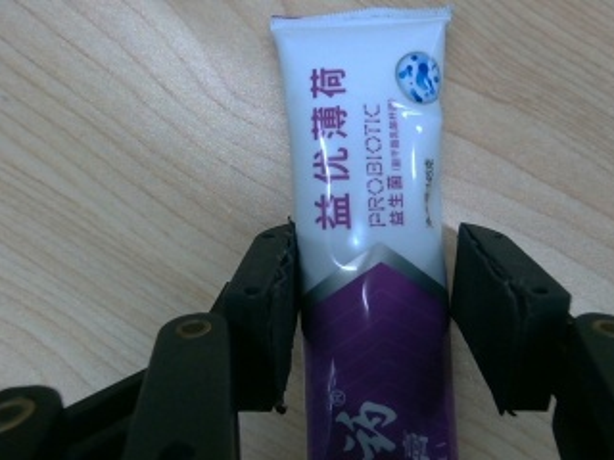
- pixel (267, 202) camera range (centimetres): 11
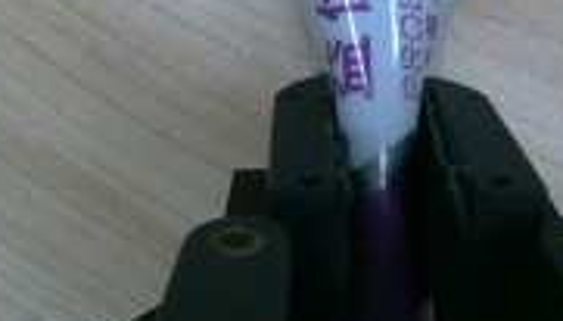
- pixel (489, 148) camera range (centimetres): 8
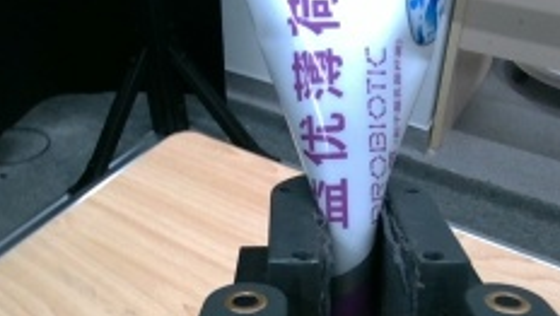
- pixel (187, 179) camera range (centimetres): 50
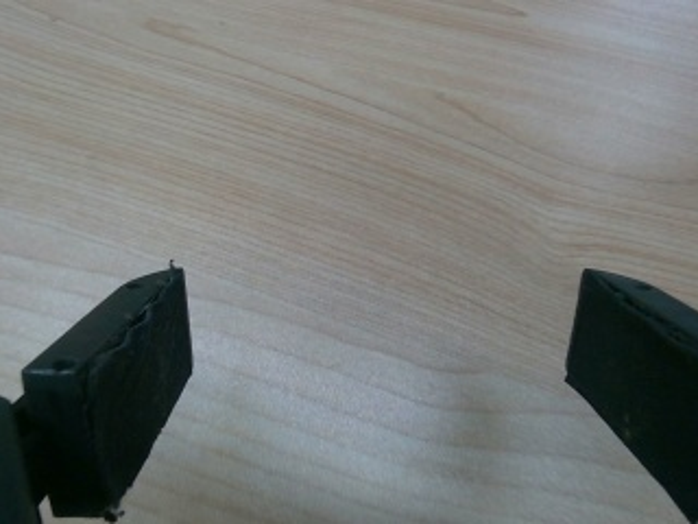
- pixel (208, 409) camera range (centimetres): 12
